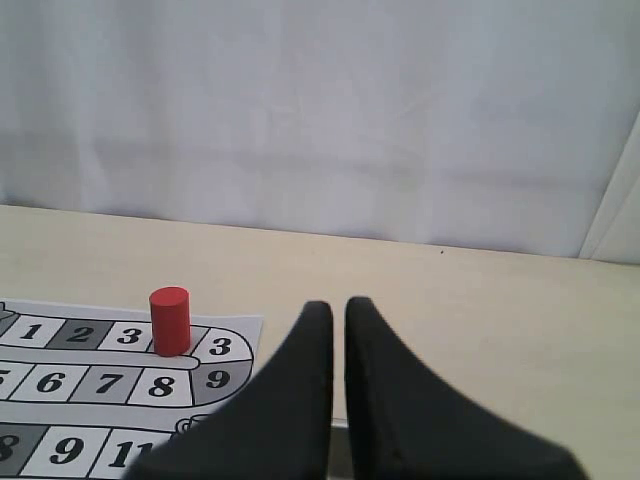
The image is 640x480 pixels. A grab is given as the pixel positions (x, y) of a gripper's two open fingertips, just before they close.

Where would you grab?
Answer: [[138, 327], [201, 320]]

